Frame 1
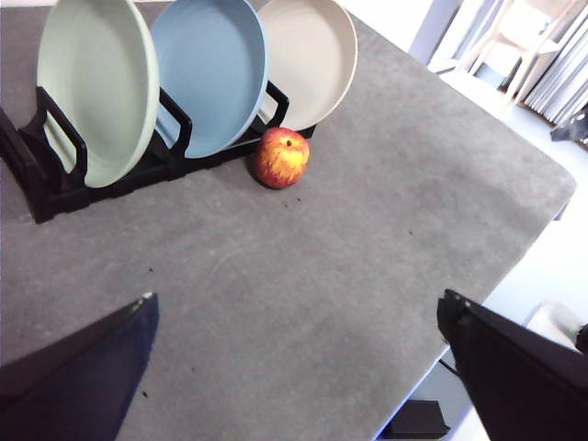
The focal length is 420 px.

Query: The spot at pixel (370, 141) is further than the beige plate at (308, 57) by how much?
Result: Close to 4.0 in.
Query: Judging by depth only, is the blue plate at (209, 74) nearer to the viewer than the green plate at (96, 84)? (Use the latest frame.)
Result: No.
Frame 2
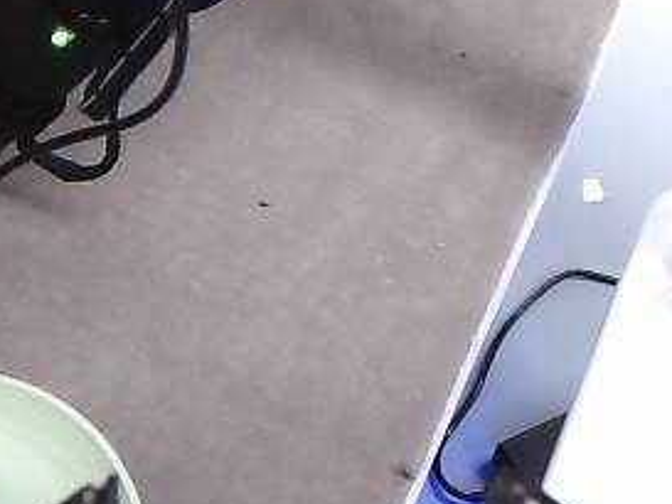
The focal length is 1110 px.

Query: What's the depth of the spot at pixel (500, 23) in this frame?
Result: About 26.3 in.
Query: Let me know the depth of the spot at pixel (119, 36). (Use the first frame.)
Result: Estimated at 16.5 in.
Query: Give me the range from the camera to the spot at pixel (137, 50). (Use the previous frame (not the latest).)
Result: Around 15.7 in.
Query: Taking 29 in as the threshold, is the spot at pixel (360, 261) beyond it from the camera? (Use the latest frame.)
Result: No.
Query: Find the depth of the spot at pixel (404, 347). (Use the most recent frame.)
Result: 21.4 in, roughly.
